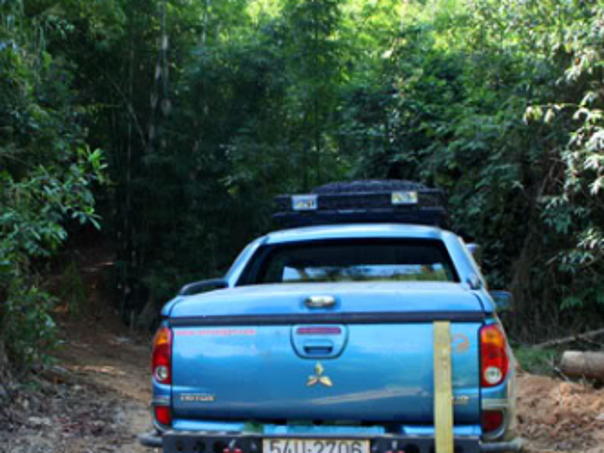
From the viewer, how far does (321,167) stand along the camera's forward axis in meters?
15.0

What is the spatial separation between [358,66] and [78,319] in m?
6.54

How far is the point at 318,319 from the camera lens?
3834mm

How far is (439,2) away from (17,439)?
1443 centimetres

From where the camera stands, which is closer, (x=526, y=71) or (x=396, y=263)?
(x=396, y=263)

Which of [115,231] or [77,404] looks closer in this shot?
[77,404]

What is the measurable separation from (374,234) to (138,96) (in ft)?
36.1

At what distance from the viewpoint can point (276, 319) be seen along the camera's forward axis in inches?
153

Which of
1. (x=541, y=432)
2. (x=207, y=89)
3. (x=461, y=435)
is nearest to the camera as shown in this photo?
(x=461, y=435)

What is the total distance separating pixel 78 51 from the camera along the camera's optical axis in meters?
14.8

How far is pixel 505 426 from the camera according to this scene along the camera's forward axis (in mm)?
3746

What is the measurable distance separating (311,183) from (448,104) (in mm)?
2594

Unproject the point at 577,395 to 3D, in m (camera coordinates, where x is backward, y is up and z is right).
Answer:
(-8.40, -1.56, 2.51)

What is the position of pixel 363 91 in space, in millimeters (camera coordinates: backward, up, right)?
(-14587, 2207, 979)

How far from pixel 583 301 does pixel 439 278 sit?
293 inches

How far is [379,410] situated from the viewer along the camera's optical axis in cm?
377

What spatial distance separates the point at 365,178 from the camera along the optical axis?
47.3 feet

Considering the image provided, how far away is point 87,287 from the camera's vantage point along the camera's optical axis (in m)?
16.0

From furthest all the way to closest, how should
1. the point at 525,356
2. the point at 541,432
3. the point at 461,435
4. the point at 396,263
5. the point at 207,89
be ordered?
the point at 207,89, the point at 525,356, the point at 541,432, the point at 396,263, the point at 461,435

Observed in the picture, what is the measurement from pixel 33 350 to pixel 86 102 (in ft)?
26.3

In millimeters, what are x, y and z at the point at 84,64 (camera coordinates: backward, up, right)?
(-15110, 2851, -3821)

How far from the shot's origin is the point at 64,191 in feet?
24.4

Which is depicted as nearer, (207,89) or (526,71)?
(526,71)
